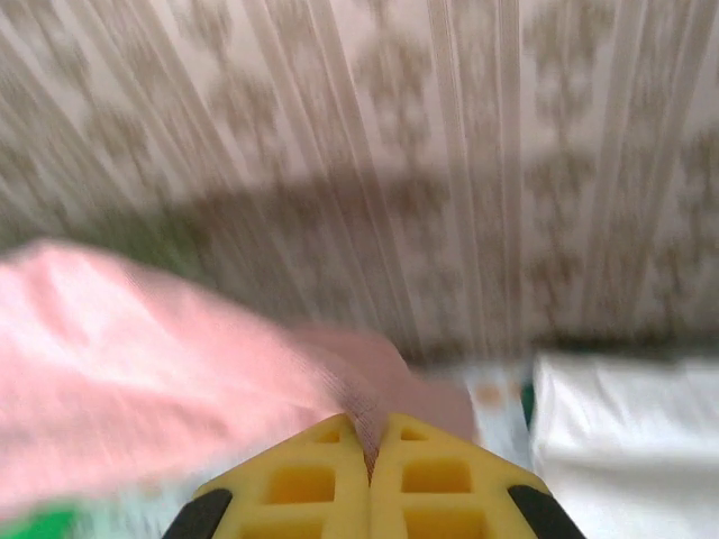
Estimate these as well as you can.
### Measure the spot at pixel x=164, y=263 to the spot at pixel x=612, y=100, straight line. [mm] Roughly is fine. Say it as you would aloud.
five hundred twenty-six millimetres

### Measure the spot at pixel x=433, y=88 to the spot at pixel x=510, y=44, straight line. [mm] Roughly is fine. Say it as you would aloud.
seventy millimetres

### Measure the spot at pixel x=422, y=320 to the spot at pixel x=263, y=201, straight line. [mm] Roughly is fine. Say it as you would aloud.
two hundred sixty-nine millimetres

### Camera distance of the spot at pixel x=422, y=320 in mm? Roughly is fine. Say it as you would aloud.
six hundred three millimetres

